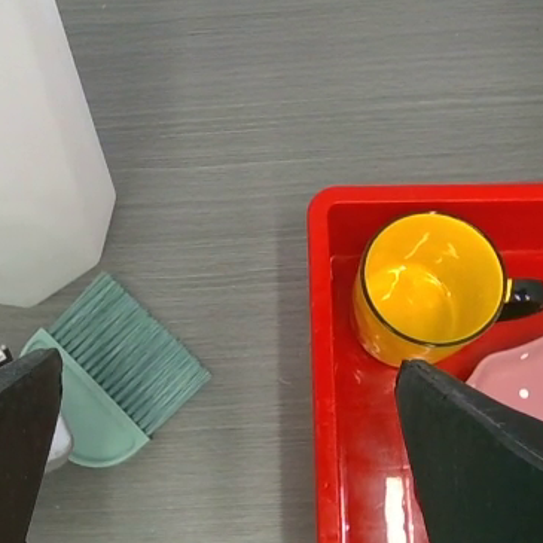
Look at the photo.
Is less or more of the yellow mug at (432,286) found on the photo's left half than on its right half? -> Less
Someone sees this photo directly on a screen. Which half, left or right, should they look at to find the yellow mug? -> Right
